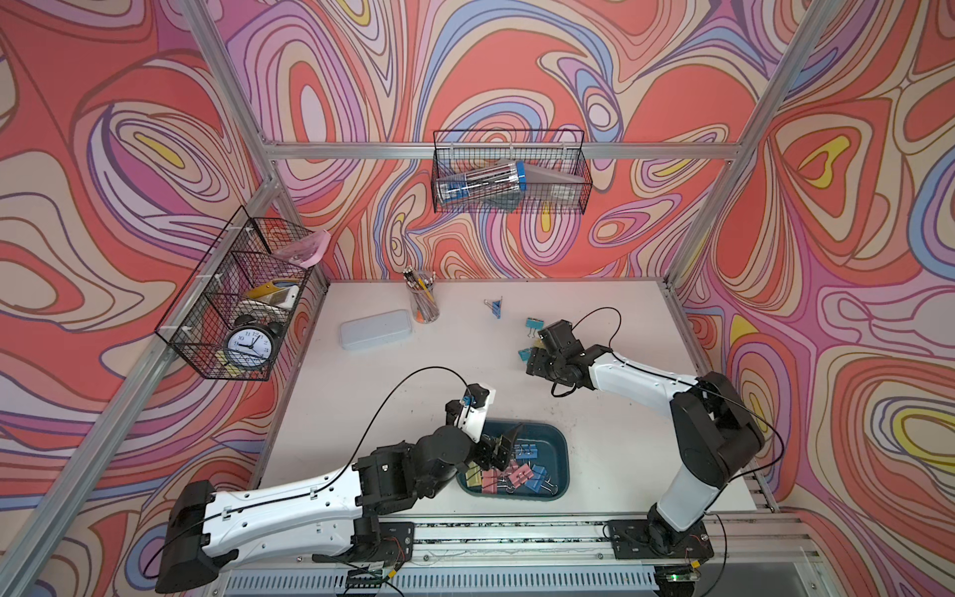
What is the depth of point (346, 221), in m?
1.087
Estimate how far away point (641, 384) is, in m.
0.563
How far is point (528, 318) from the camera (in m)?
1.113
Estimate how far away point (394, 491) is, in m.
0.519
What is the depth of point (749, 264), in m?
0.905
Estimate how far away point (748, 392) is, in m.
0.913
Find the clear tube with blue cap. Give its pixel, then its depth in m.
(508, 177), 0.796 m
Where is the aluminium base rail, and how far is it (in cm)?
(513, 551), 74.2 cm
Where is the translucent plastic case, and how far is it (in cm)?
(376, 329), 108.6 cm
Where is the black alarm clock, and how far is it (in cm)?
(250, 345), 69.0 cm
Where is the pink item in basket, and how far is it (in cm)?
(306, 251), 78.5 cm
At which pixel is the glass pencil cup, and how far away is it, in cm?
(425, 299), 105.4 cm
